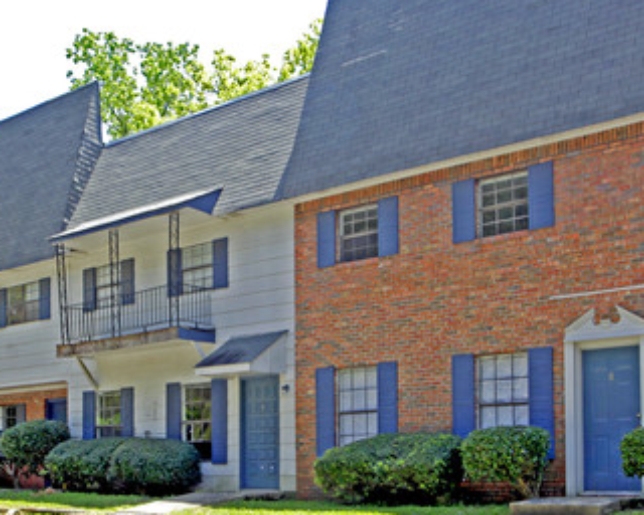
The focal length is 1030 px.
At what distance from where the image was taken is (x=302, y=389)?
18.1m

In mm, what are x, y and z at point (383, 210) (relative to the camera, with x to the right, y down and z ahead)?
(1023, -783, 17428)

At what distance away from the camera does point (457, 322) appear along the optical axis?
16.2 metres

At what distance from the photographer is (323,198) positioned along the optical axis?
1826 cm

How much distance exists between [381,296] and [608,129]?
4.52 meters

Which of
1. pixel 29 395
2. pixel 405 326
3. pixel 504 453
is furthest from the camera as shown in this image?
pixel 29 395

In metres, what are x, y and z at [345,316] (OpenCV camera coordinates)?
(0.39, 1.03, 17.64)

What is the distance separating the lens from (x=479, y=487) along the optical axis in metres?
15.2

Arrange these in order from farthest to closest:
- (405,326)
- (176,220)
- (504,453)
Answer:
(176,220) → (405,326) → (504,453)

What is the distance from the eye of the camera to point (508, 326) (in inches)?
613

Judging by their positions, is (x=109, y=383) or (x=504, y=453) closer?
(x=504, y=453)

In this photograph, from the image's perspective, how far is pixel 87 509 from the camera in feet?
53.3

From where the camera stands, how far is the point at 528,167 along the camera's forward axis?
1581 cm

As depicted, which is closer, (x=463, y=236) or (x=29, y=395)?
(x=463, y=236)

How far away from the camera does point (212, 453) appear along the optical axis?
19.7 meters

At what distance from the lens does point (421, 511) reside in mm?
13690

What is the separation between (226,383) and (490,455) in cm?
666

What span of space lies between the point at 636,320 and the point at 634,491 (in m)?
2.37

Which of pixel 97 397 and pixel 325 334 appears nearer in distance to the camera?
pixel 325 334

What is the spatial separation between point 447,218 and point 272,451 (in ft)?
18.0

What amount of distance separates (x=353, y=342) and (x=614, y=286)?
466 centimetres

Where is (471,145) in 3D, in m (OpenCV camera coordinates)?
(2.30, -1.71, 16.15)

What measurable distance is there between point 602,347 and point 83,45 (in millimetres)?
32221
